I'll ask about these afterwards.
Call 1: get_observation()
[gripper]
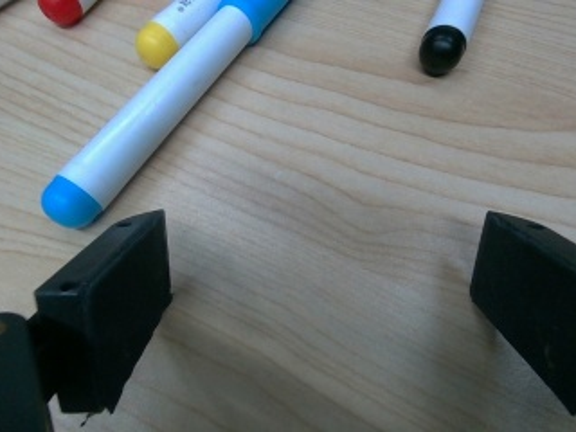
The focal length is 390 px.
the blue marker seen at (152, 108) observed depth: 12 centimeters
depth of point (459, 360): 9 centimeters
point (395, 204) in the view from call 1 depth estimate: 11 centimeters
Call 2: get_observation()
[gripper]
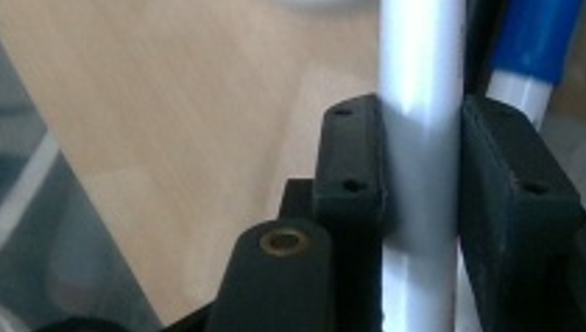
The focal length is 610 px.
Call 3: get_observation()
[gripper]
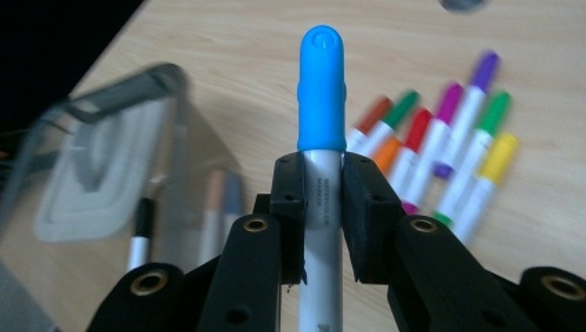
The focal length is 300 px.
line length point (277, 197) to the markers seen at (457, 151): 22 centimeters
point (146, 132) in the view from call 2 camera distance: 21 centimeters
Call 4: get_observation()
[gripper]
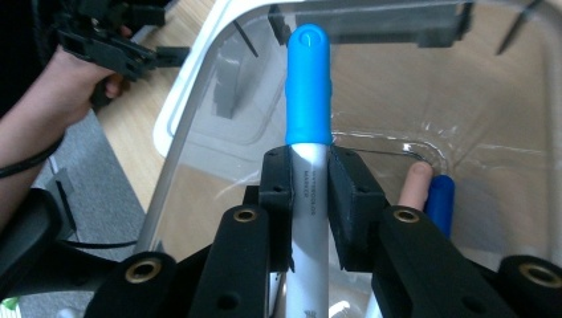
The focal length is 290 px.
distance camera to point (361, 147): 25 centimeters
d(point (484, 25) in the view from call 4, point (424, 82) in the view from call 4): 12 centimeters
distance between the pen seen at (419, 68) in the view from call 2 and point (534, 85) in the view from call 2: 6 centimeters
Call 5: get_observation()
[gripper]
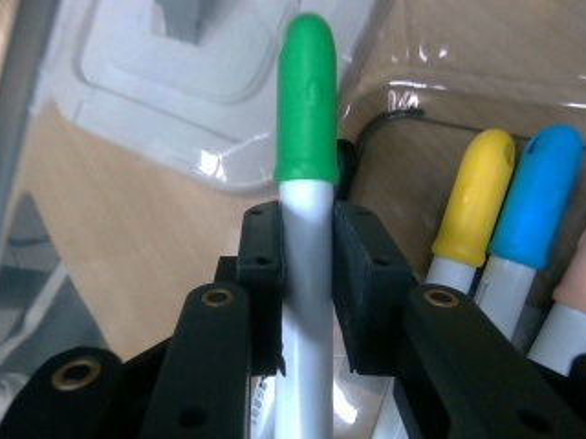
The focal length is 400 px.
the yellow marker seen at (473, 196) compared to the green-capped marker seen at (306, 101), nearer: The green-capped marker
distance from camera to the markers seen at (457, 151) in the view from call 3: 25 centimeters
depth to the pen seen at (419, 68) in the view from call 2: 10 centimeters
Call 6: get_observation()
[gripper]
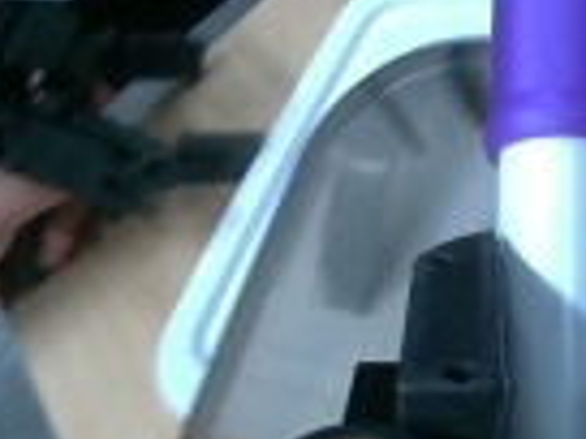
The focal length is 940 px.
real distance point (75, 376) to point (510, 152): 37 centimeters
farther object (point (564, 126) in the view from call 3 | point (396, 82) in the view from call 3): Point (396, 82) in the view from call 3
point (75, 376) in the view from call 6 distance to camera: 45 centimeters
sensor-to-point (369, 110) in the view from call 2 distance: 10 centimeters
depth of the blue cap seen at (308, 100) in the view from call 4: 11 centimeters
